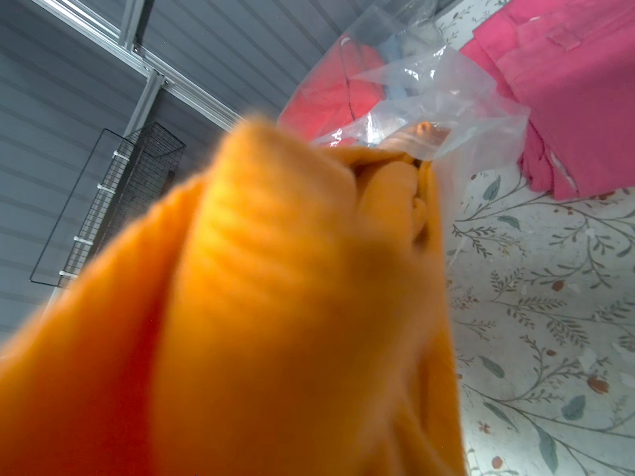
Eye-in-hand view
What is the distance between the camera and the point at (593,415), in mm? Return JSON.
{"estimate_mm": 249}
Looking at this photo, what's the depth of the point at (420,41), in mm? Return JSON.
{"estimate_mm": 526}
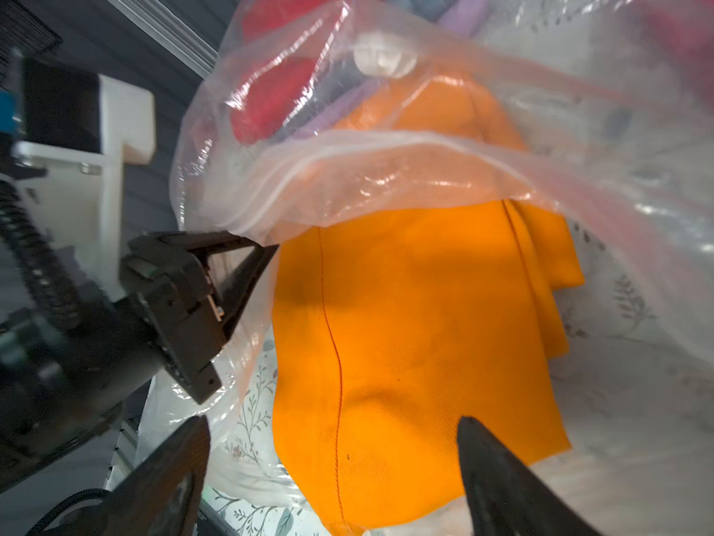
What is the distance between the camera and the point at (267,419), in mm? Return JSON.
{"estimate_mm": 324}
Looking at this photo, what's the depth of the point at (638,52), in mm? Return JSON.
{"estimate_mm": 217}
